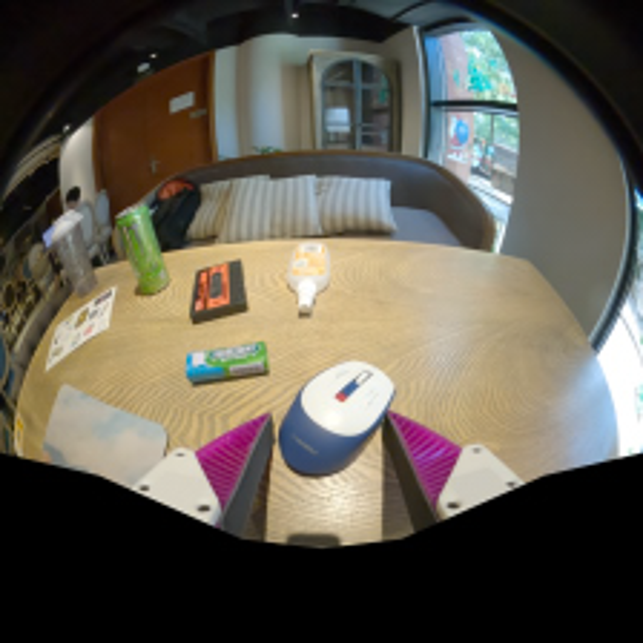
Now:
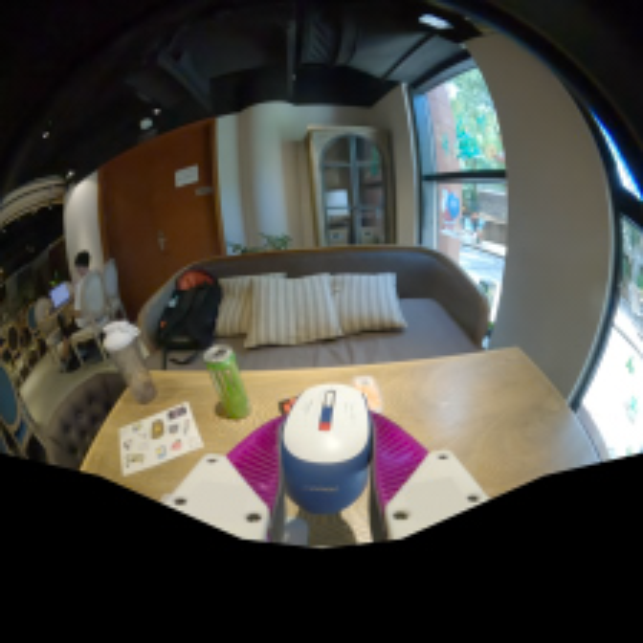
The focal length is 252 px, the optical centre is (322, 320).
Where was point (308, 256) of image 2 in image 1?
[295, 159]
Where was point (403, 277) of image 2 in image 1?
[398, 185]
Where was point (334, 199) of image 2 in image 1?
[334, 116]
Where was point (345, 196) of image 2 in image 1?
[347, 114]
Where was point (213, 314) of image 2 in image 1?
[188, 218]
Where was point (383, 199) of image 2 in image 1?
[388, 121]
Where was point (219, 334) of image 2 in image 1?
[193, 237]
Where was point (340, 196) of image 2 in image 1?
[340, 113]
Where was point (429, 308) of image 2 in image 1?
[425, 218]
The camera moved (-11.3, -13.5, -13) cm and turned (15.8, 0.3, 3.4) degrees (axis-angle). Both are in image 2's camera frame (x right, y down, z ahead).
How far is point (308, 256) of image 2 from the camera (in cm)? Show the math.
In image 1: (295, 159)
Lens distortion: too large to triangulate
Estimated depth ≈ 146.9 cm
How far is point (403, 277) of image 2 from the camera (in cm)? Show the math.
In image 1: (398, 185)
Lens distortion: too large to triangulate
Estimated depth ≈ 141.3 cm
